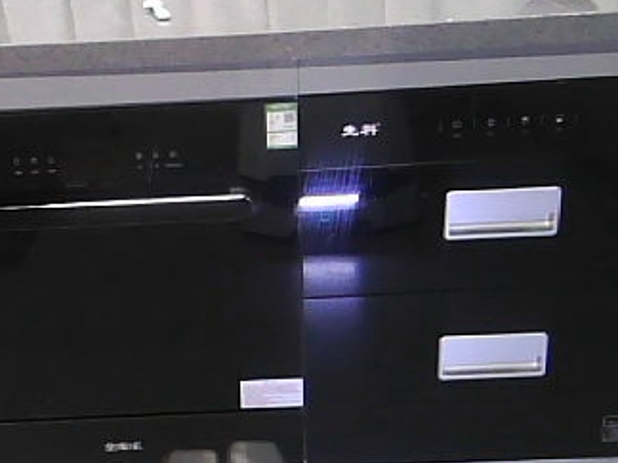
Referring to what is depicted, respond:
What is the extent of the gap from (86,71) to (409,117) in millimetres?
447

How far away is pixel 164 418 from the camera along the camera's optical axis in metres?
1.48

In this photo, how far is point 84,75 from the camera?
1.27 metres

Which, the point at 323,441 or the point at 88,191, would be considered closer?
the point at 88,191

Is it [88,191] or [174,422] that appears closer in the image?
[88,191]

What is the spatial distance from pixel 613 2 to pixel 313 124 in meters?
0.44

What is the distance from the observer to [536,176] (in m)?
1.39

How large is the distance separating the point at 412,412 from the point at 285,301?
284 mm

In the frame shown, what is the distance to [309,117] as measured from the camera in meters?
1.33

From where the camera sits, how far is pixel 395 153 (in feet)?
4.46

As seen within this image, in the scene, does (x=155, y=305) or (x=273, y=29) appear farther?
(x=155, y=305)

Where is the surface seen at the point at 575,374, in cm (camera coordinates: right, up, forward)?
(40.8, -22.3, 151.1)

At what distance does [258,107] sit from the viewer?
51.79 inches

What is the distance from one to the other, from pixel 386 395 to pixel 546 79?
1.734 ft

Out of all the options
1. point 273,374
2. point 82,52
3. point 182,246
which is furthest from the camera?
point 273,374

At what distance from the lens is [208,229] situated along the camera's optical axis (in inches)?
53.85

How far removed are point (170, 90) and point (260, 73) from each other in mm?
125

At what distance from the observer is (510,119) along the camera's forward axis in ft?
4.45

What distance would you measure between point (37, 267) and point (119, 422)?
0.950 ft

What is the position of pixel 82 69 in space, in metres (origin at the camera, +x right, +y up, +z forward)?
(-0.305, 0.220, 1.268)

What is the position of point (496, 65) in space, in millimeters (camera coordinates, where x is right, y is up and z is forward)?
(250, 223, 1324)

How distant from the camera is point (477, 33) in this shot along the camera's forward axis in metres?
1.29

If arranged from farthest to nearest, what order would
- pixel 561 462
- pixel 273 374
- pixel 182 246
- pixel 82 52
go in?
pixel 561 462 → pixel 273 374 → pixel 182 246 → pixel 82 52
